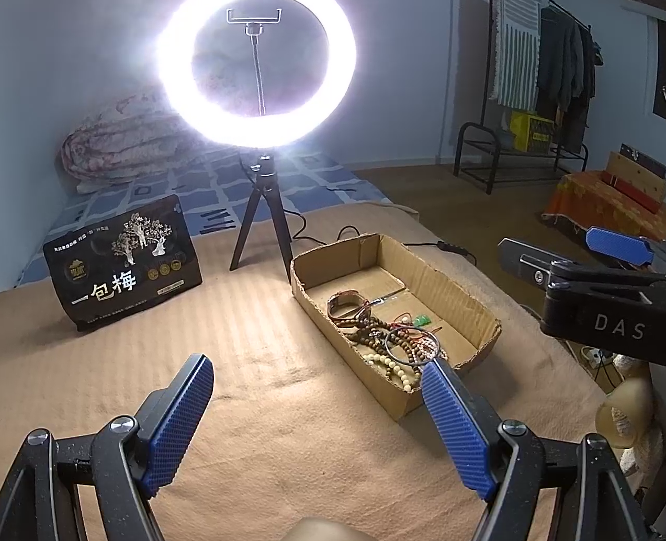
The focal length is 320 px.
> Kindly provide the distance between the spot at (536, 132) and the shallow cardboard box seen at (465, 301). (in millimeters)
2103 millimeters
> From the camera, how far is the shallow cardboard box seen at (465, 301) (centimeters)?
40.5 centimeters
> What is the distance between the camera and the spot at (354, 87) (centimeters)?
168.4 centimeters
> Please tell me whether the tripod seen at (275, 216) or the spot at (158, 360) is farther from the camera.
The tripod seen at (275, 216)
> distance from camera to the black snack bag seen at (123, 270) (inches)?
16.1 inches
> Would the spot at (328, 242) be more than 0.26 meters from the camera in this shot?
Yes
